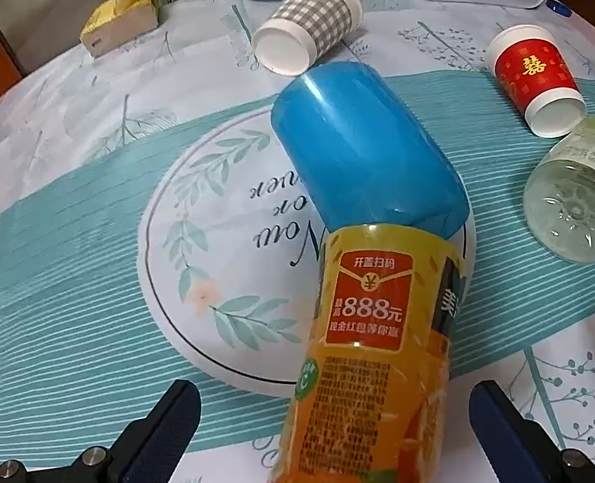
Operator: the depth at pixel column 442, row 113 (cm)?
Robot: 23 cm.
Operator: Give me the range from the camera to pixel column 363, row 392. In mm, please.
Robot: 95 mm.
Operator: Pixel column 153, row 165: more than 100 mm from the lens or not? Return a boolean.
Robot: True
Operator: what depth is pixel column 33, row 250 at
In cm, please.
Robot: 22 cm.
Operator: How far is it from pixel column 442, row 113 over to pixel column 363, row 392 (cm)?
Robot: 22 cm.
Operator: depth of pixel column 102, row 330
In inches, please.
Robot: 7 in.
